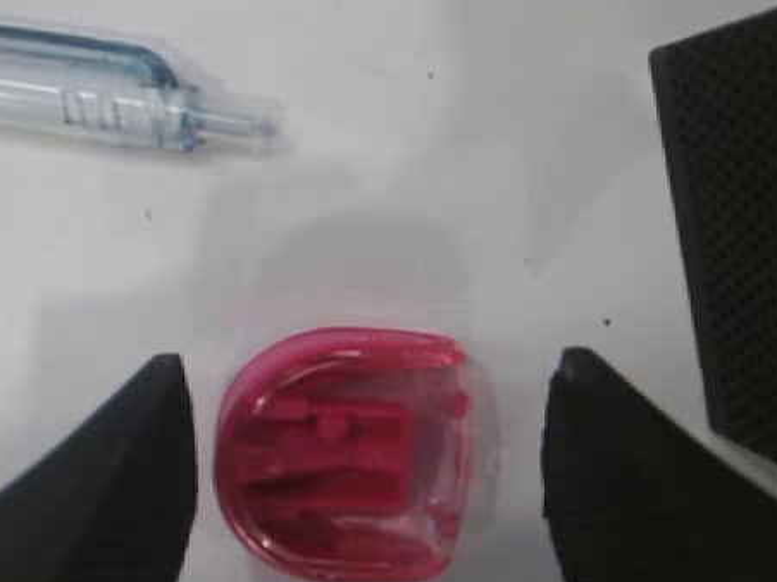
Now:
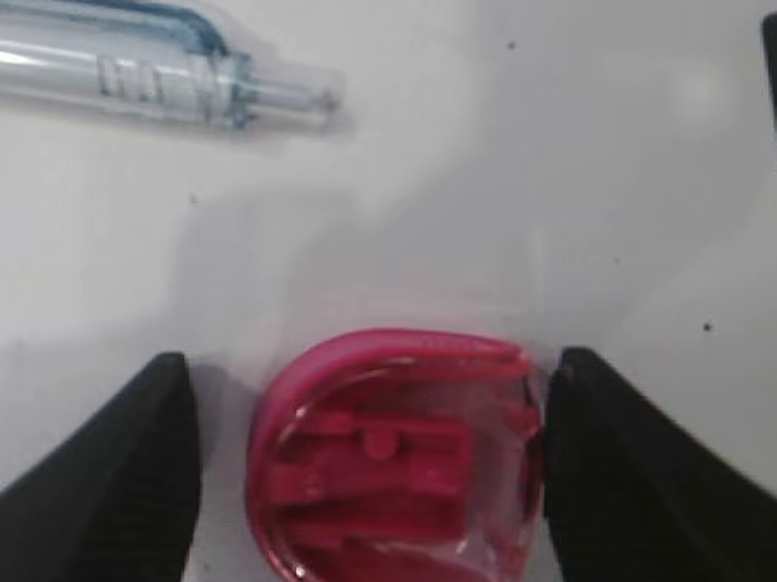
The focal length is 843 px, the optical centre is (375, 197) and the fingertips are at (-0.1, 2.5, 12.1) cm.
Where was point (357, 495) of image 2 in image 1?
[312, 472]
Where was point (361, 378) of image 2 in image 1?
[314, 370]
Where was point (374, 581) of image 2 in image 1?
[329, 547]
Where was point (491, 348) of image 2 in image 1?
[430, 342]
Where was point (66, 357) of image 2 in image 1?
[35, 358]
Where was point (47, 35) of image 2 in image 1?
[15, 71]
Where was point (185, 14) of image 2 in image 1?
[139, 51]
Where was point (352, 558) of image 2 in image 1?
[309, 529]
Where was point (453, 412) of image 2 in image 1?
[397, 398]
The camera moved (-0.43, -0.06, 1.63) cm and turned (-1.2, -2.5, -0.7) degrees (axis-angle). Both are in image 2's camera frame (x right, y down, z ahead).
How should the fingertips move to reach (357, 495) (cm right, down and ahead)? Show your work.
In image 1: (312, 472)
Lens distortion: small
Without the rotation = (312, 472) rotated by (1.2, 2.5, 0.7) degrees = (346, 451)
Parallax in y = 451 - 495 = -44 px
Pixels from centre = 451 - 197 = 254 px
Depth = (focal length · move down - pixels from centre · move ahead) / parallax = (843 · (-0.06) - 254 · 1.63) / (-44) = (-50.58 - 414.02) / (-44) = -464.6 / (-44) = 10.6 cm
Right of the camera = (x - centre x) · depth / focal length = (357 - 375) · 10.6 / 843 = -0.2 cm
Down from the camera = (y - centre y) · depth / focal length = (495 - 197) · 10.6 / 843 = 3.7 cm
From the fingertips = (right, down, depth) - fingertips = (-0.2, 3.7, 10.6) - (-0.1, 2.5, 12.1) = (-0.1, 1.2, -1.5) cm
Between the fingers? yes
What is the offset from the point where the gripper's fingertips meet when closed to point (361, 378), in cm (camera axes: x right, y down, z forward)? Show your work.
In image 1: (314, 370)
Lens distortion: small
Without the rotation = (314, 370) rotated by (1.2, 2.5, 0.7) degrees = (349, 351)
Parallax in y = 351 - 378 = -27 px
Pixels from centre = 351 - 197 = 154 px
Depth = (focal length · move down - pixels from centre · move ahead) / parallax = (843 · (-0.06) - 154 · 1.63) / (-27) = (-50.58 - 251.02) / (-27) = -301.6 / (-27) = 11.2 cm
Right of the camera = (x - centre x) · depth / focal length = (361 - 375) · 11.2 / 843 = -0.2 cm
Down from the camera = (y - centre y) · depth / focal length = (378 - 197) · 11.2 / 843 = 2.4 cm
From the fingertips = (right, down, depth) - fingertips = (-0.2, 2.4, 11.2) - (-0.1, 2.5, 12.1) = (-0.1, -0.1, -0.9) cm
Between the fingers? yes
